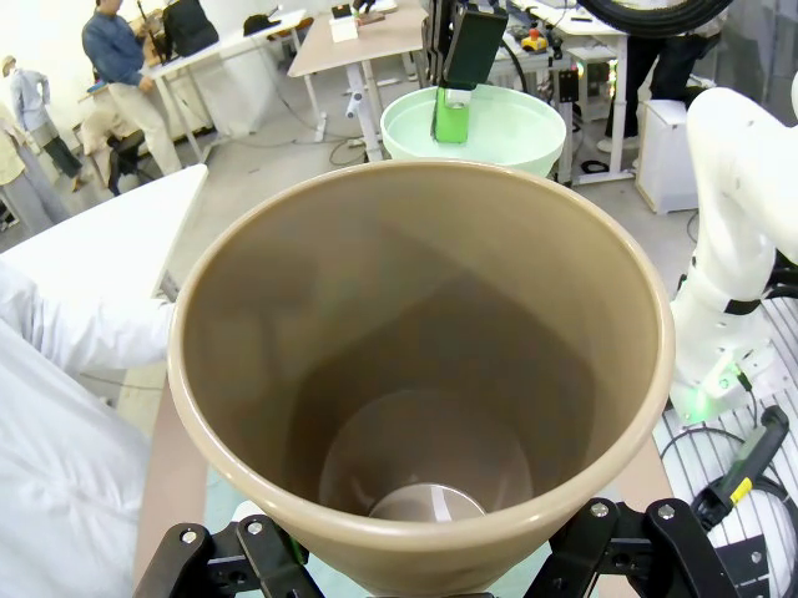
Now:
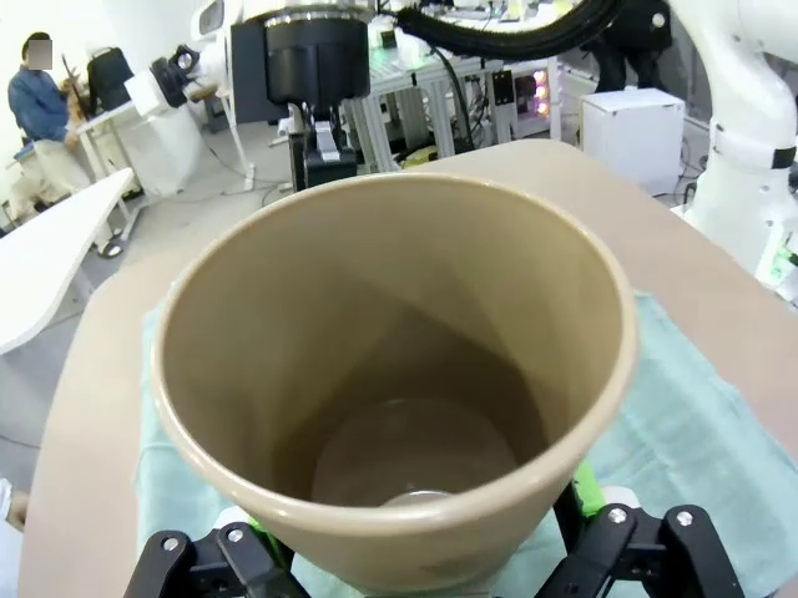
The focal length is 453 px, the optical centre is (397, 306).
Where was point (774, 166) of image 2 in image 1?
[727, 311]
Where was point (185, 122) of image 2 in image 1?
[260, 62]
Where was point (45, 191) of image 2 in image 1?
[118, 126]
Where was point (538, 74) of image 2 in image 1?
[612, 62]
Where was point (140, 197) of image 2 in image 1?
[212, 134]
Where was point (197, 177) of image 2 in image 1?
[270, 120]
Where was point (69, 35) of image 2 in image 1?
out of view
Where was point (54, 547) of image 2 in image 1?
[161, 519]
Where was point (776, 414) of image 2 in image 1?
hidden
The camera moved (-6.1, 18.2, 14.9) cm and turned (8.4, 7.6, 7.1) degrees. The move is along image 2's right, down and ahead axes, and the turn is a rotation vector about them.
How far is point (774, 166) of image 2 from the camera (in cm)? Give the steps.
In image 1: (727, 311)
Lens distortion: too large to triangulate
Depth ≈ 35.1 cm
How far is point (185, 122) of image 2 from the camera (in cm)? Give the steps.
In image 1: (260, 62)
Lens distortion: too large to triangulate
Depth ≈ 366.7 cm
